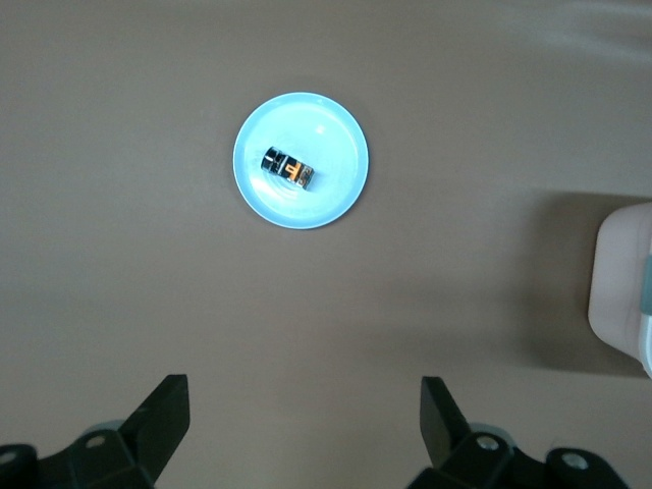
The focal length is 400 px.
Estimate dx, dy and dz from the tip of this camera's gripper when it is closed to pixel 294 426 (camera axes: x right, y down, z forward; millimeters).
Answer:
(-40, 197, 410)

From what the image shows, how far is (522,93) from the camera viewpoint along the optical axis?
548mm

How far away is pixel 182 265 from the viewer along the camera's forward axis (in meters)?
0.565

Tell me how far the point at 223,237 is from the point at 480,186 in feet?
1.215

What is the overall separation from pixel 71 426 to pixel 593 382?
76.6 cm

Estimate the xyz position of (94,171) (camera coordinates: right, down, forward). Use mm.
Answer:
(-336, -110, 560)

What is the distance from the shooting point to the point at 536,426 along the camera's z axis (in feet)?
1.870

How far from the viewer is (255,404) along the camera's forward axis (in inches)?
22.58

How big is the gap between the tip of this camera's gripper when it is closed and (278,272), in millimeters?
406

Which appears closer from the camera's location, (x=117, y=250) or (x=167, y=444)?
(x=167, y=444)

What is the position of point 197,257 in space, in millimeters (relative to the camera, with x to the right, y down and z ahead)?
(-189, 12, 565)

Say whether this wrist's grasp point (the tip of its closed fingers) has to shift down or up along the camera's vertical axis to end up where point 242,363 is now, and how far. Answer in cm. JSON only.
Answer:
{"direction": "down", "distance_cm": 10.3}

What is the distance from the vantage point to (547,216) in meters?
0.555

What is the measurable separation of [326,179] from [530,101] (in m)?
0.306

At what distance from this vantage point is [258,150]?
1.811 ft

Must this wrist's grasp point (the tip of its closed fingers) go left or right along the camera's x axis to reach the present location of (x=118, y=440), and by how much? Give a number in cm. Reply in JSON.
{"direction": "left", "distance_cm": 4.8}

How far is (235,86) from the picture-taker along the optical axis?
0.553 m

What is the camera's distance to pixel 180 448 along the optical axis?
0.579m

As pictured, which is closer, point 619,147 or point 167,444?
point 167,444

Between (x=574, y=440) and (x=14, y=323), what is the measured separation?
0.834 metres

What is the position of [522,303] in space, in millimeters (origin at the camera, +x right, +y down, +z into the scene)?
(276, 78, 562)

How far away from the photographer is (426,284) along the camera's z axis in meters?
0.562

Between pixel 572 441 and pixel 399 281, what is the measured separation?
1.133ft

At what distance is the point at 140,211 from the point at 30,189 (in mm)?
162
